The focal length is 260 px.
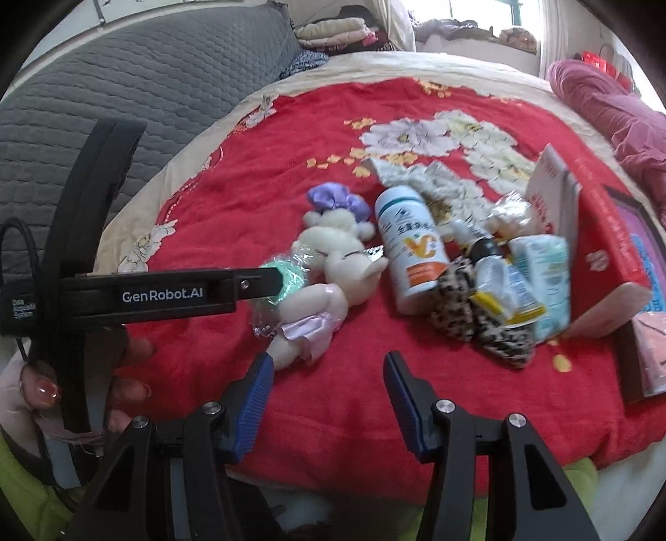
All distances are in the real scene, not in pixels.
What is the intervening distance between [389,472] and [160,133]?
844 millimetres

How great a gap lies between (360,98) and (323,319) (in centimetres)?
56.2

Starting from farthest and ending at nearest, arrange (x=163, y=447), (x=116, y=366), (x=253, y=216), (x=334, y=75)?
(x=334, y=75) > (x=253, y=216) > (x=116, y=366) > (x=163, y=447)

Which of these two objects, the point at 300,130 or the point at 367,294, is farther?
the point at 300,130

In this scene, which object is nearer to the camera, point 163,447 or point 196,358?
point 163,447

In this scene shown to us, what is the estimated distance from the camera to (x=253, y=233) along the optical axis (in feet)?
0.887

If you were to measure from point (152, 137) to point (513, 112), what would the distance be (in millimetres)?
916

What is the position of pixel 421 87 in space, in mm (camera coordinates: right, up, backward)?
(217, 483, -434)

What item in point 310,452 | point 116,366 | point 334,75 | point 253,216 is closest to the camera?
point 116,366

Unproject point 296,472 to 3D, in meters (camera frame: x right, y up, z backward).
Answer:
(-0.025, -0.136, -0.155)

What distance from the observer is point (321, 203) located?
0.722 ft

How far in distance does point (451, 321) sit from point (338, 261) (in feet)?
0.286

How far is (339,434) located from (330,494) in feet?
0.221

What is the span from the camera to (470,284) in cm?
14.4

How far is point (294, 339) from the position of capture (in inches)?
5.94

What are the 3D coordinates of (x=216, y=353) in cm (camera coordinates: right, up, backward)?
(-9.5, -5.2, -19.6)

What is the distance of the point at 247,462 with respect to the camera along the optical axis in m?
0.161

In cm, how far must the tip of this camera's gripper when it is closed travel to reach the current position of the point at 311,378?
5.5

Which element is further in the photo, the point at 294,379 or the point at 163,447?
the point at 294,379

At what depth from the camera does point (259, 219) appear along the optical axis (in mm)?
282

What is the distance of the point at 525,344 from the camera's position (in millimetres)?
130

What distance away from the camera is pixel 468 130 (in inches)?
13.17

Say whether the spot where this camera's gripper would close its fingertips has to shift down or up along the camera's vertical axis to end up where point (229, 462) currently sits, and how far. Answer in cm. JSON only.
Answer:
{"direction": "down", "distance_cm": 1.8}

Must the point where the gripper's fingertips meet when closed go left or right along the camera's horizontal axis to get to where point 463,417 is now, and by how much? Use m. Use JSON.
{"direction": "right", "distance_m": 0.043}

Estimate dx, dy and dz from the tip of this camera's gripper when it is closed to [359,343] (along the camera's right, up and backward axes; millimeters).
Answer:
(20, -2, -54)

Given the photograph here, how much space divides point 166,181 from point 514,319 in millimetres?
613

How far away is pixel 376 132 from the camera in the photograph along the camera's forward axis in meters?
0.370
